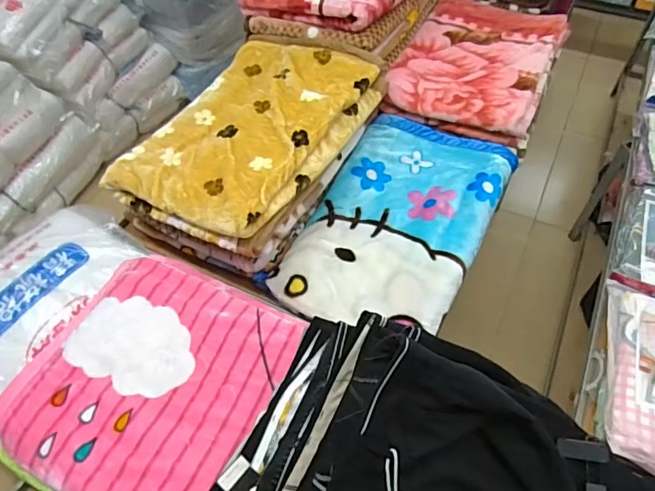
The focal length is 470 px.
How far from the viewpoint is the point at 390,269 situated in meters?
1.14

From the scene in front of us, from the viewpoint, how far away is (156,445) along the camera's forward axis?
2.993 ft

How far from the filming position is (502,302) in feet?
5.36

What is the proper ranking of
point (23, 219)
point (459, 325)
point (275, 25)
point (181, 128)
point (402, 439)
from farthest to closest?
point (23, 219), point (459, 325), point (275, 25), point (181, 128), point (402, 439)

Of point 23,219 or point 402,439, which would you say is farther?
point 23,219

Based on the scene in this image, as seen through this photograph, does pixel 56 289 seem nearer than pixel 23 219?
Yes

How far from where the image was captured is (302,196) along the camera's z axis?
3.869 feet

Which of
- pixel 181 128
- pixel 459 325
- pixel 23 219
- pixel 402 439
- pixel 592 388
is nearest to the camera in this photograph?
pixel 402 439

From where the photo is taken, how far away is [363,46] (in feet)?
4.44

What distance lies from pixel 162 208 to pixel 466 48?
1.09 m

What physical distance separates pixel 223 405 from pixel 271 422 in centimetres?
22.9

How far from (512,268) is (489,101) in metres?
0.64

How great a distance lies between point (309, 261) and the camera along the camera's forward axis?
117.9cm

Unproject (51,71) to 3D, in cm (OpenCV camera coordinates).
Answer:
(-104.3, -65.9, 182.1)

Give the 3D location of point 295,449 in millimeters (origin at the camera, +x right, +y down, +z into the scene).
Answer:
(-43, 282, 654)

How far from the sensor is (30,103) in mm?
1760

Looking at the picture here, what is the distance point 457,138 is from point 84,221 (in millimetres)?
1062

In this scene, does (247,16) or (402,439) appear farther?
(247,16)

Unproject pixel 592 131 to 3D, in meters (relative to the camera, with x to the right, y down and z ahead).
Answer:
(1.148, -0.492, 2.021)

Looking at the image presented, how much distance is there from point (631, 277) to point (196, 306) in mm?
1011

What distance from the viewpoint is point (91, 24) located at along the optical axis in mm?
1901

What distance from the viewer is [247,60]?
1.43 meters

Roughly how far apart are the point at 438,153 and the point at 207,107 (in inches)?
26.18
